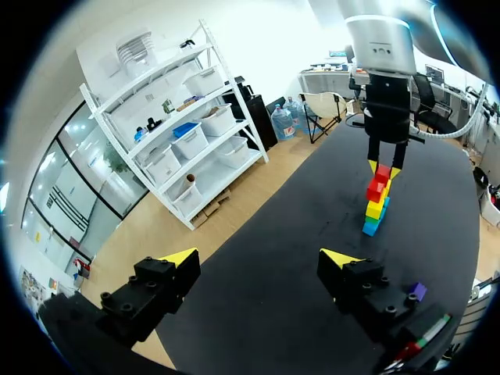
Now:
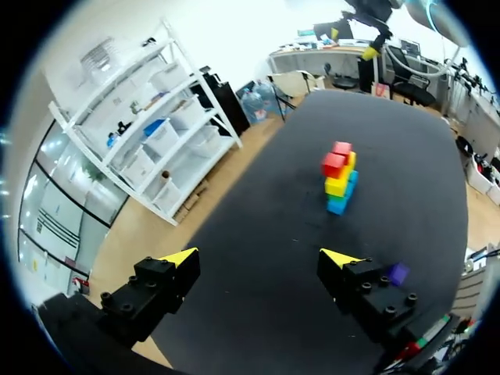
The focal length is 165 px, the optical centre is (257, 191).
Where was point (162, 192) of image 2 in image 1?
[184, 195]
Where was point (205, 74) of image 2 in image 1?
[238, 84]
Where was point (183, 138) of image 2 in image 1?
[212, 145]
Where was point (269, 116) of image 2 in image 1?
[297, 134]
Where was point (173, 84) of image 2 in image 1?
[208, 90]
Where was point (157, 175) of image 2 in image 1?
[181, 177]
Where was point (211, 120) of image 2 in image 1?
[240, 131]
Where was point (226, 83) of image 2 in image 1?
[259, 96]
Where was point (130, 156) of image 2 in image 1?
[156, 154]
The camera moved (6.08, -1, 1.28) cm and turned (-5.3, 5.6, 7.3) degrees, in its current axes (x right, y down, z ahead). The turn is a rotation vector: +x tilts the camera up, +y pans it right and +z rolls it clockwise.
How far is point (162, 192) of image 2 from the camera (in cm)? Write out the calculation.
Same point in image 1: (184, 195)
Lens distortion: too large to triangulate
Estimated depth ≈ 127.9 cm
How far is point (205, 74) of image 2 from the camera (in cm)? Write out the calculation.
Same point in image 1: (238, 84)
Lens distortion: too large to triangulate
Estimated depth ≈ 143.5 cm
